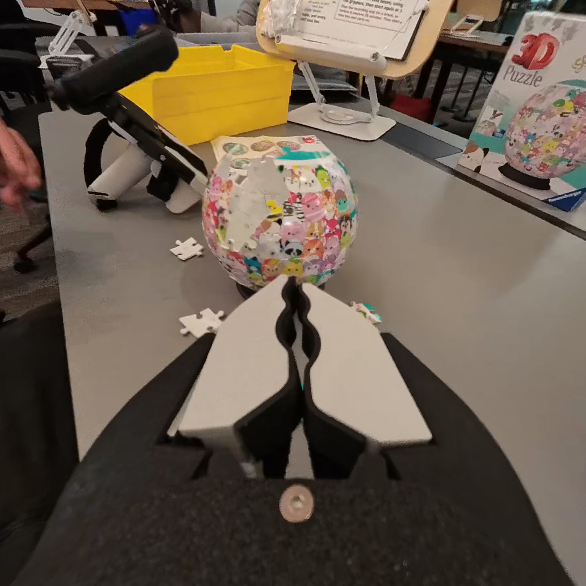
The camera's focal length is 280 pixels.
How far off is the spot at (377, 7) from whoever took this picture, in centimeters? 47.2 cm
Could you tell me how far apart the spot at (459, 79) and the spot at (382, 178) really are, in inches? 172.9 in
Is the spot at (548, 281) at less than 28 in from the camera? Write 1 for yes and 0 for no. 1
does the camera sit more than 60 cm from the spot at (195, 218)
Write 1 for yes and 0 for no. 0
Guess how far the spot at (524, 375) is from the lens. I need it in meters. 0.223 m
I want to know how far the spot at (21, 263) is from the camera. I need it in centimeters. 121.0 cm
